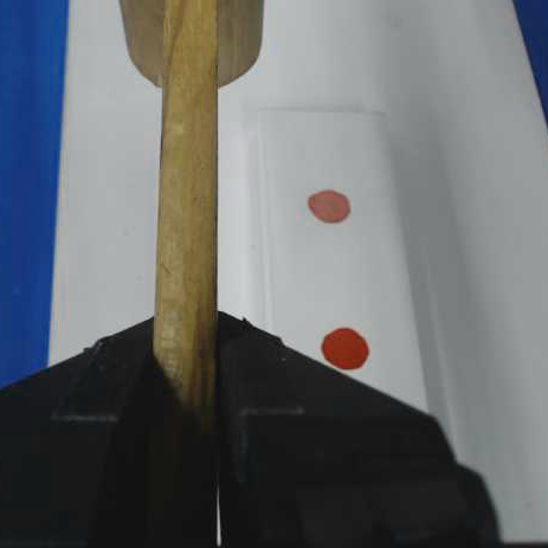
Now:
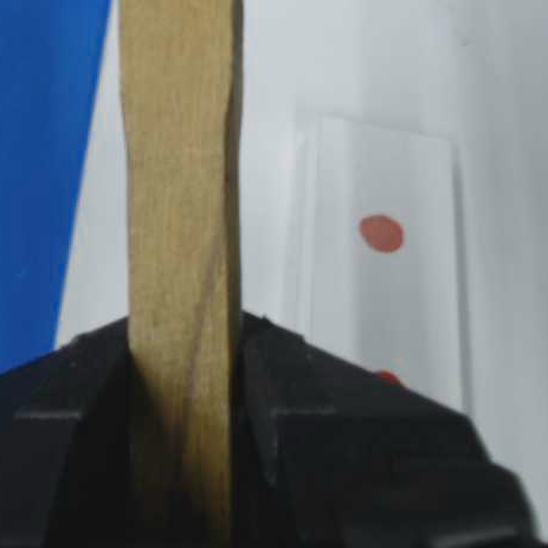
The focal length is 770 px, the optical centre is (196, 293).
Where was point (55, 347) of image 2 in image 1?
[48, 349]
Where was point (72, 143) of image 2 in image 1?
[45, 169]
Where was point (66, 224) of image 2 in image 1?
[48, 240]
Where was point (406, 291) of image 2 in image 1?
[357, 255]
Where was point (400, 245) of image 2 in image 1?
[347, 215]
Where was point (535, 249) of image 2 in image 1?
[482, 201]
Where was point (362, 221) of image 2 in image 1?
[311, 198]
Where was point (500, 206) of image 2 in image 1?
[444, 167]
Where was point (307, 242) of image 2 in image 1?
[262, 224]
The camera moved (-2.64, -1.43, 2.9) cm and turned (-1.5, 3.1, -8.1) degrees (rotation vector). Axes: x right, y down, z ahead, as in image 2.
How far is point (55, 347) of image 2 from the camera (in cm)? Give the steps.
In image 1: (48, 349)
Lens distortion: small
Corrected for the turn = (48, 349) rotated by (1.5, -3.1, 8.1) degrees = (0, 305)
Disparity in x = 0 - 55 = -55 px
Pixels from centre = 0 - 196 = -196 px
Depth = (focal length * move right - pixels from centre * move ahead) / disparity = (770 * (-2.64) - (-196) * 2.9) / (-55) = (-2032.8 - (-568.4)) / (-55) = -1464.4 / (-55) = 26.6 cm
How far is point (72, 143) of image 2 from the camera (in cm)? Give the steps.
In image 1: (45, 169)
Lens distortion: small
Corrected for the turn = (45, 169) rotated by (1.5, -3.1, 8.1) degrees = (21, 123)
Disparity in x = 21 - 72 = -51 px
Pixels from centre = 21 - 196 = -175 px
Depth = (focal length * move right - pixels from centre * move ahead) / disparity = (770 * (-2.64) - (-175) * 2.9) / (-51) = (-2032.8 - (-507.5)) / (-51) = -1525.3 / (-51) = 29.9 cm
